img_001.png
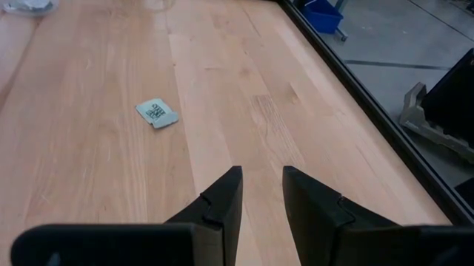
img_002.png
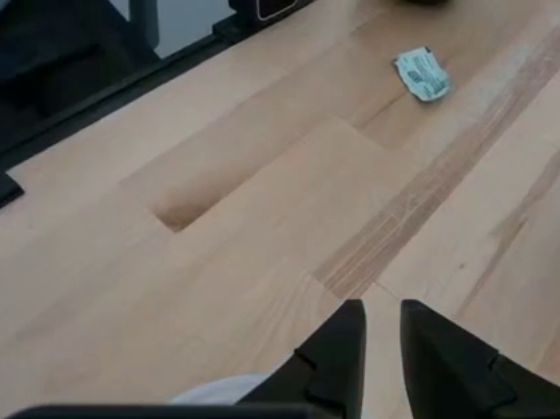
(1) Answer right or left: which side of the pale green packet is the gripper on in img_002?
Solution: left
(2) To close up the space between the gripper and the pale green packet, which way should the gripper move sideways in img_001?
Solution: left
